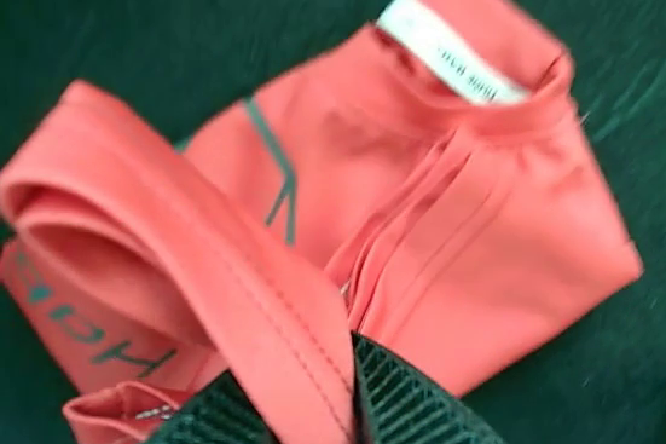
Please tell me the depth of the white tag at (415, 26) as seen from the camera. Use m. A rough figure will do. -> 0.19 m
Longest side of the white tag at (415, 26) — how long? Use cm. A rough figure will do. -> 5 cm
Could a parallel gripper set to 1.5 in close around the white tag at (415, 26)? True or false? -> true
